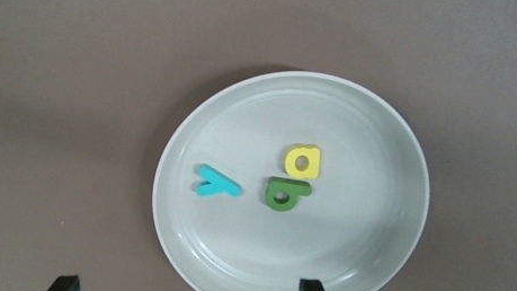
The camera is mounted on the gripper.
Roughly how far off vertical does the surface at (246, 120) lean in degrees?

83

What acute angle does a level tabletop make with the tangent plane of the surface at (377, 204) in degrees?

16

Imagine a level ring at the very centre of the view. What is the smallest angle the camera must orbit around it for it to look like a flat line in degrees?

70

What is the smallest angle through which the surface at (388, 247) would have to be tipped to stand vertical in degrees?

49

